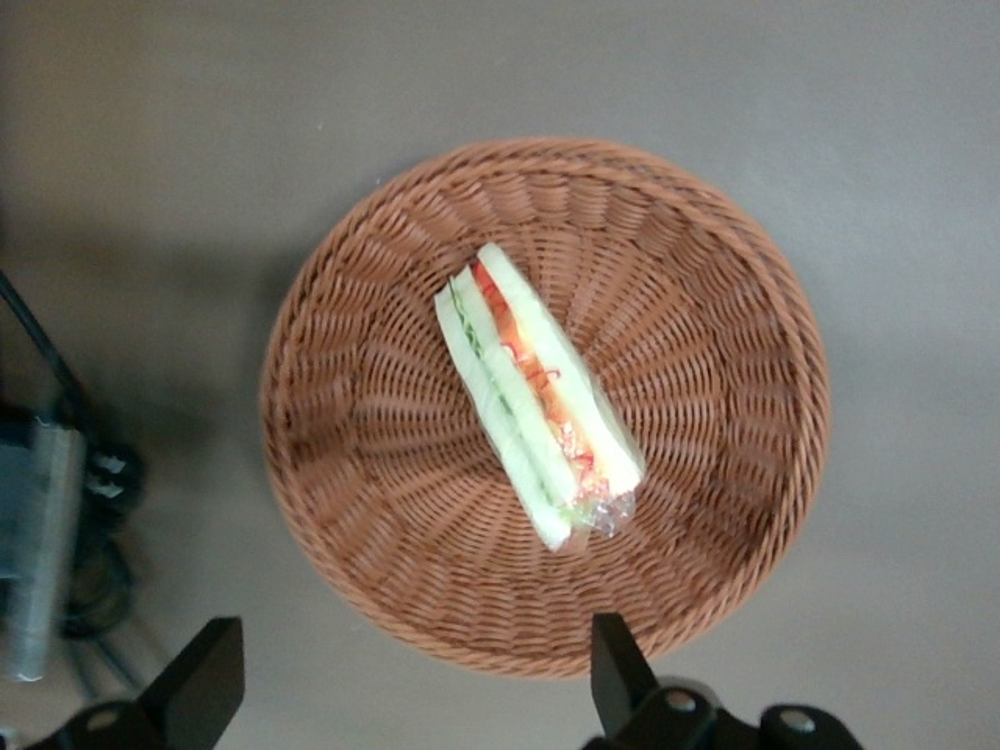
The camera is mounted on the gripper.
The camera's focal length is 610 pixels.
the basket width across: 29.0 cm
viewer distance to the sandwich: 26.2 cm
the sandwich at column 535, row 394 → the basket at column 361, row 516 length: 15.9 cm
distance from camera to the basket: 36.1 cm
